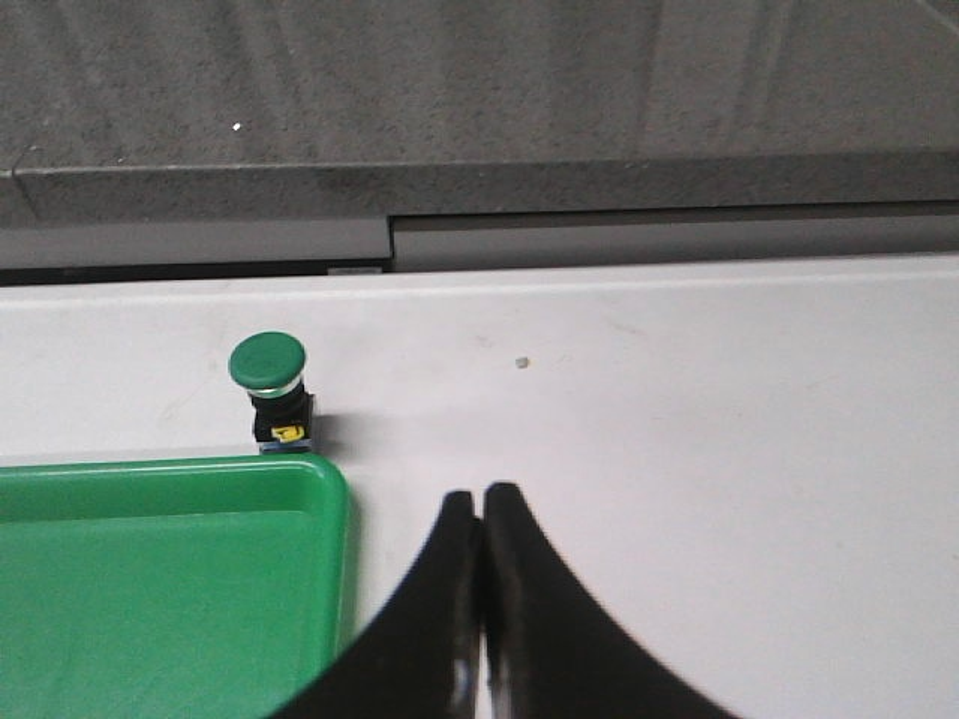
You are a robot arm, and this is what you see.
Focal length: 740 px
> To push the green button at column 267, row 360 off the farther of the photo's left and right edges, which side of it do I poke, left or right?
Left.
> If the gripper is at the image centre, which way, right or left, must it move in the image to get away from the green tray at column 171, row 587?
Right.
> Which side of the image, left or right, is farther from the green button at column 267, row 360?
Right.
